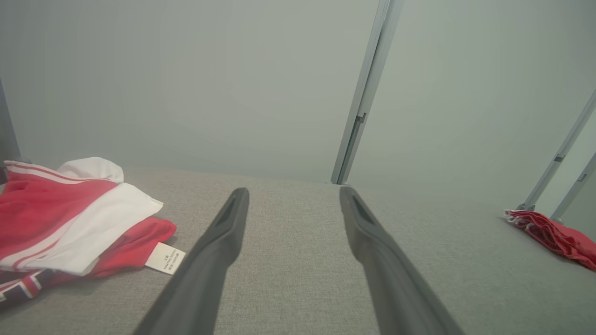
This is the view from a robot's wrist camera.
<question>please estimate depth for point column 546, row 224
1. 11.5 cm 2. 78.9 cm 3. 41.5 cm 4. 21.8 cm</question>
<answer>3</answer>
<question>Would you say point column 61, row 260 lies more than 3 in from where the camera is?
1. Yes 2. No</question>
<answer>1</answer>
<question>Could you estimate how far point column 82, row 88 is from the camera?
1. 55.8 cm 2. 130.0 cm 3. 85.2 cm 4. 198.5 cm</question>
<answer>1</answer>
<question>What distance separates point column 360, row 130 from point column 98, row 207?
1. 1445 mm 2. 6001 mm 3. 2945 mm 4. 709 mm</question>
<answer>4</answer>
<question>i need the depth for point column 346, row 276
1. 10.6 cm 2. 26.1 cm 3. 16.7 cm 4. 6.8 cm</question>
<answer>2</answer>
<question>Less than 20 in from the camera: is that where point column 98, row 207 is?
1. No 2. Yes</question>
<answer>2</answer>
